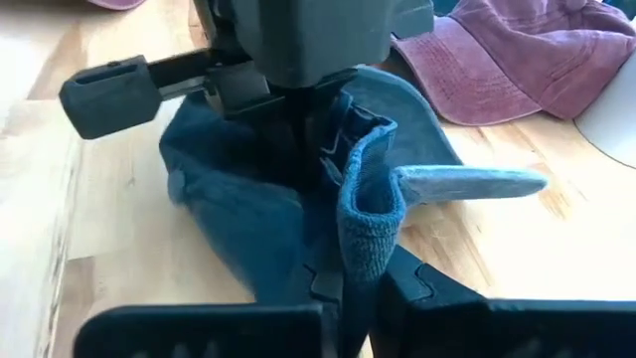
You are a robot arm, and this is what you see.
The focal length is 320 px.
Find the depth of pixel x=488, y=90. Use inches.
11.2 inches

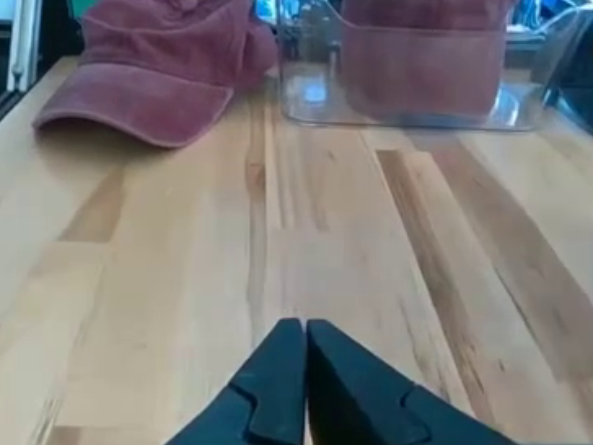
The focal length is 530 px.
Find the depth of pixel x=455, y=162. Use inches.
16.7 inches

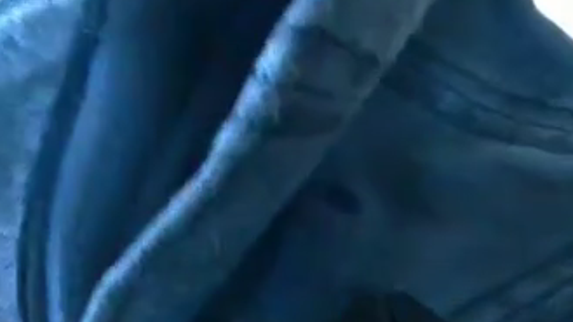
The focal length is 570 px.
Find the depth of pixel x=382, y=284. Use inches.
4.1 inches

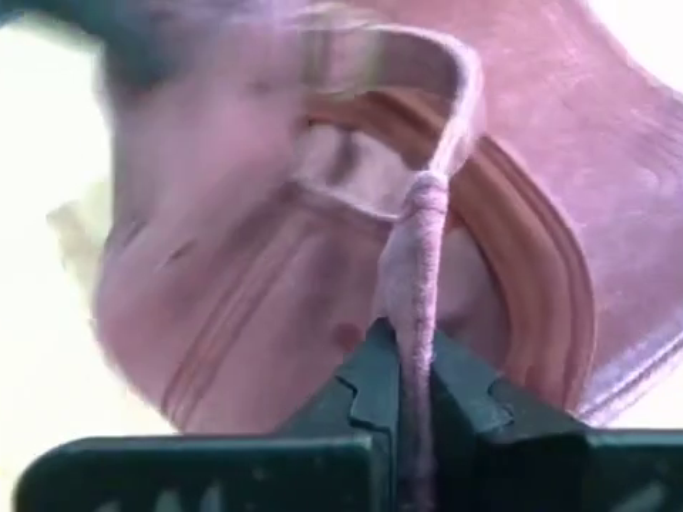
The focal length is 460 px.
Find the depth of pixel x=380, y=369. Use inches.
3.0 inches

